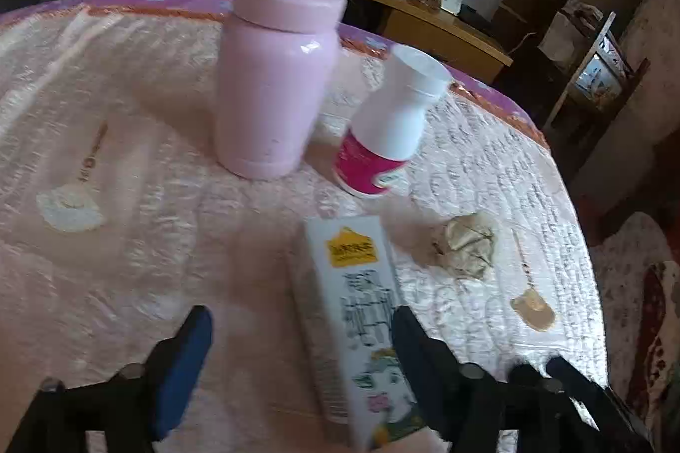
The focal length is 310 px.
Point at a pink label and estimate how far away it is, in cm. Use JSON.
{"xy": [366, 164], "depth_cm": 19.4}
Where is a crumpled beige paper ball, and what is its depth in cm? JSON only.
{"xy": [467, 251], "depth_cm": 17.7}
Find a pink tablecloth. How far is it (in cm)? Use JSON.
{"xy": [51, 114], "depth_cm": 20.1}
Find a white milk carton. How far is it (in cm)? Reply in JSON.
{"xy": [357, 328], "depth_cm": 13.3}
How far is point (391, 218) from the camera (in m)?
0.22
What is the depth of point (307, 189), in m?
0.22
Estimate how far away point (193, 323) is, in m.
0.10
